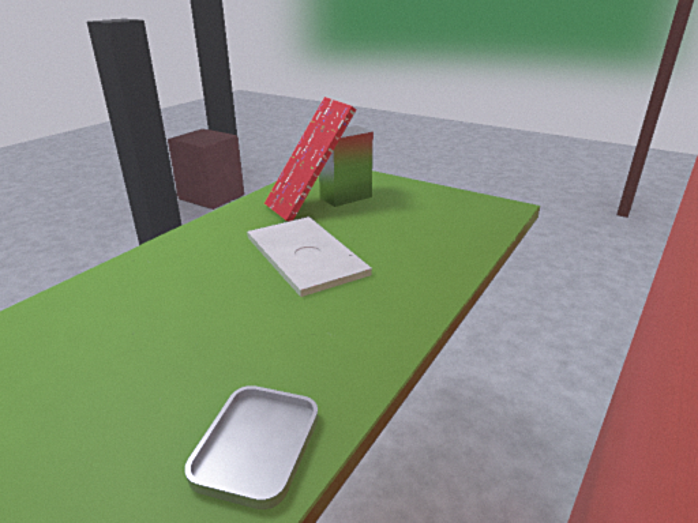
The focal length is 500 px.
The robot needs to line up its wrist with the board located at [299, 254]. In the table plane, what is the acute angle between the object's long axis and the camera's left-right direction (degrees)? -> approximately 60 deg
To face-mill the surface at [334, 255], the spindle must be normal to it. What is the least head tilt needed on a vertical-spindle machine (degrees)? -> approximately 0 deg
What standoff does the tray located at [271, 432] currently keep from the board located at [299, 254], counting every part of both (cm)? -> approximately 20.0cm
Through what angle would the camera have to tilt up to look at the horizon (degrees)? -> approximately 30 deg
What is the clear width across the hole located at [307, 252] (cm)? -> approximately 4.4cm
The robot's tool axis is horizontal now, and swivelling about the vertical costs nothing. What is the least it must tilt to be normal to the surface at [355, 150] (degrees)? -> approximately 0 deg
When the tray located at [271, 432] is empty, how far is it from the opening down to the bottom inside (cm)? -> approximately 1.0cm
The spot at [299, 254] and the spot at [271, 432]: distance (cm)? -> approximately 36.5cm
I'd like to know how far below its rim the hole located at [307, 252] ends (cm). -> approximately 0.3cm
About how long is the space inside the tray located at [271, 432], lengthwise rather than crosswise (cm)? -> approximately 11.7cm
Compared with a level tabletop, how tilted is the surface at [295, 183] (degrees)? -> approximately 52 deg
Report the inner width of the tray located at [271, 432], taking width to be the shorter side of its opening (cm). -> approximately 8.9cm
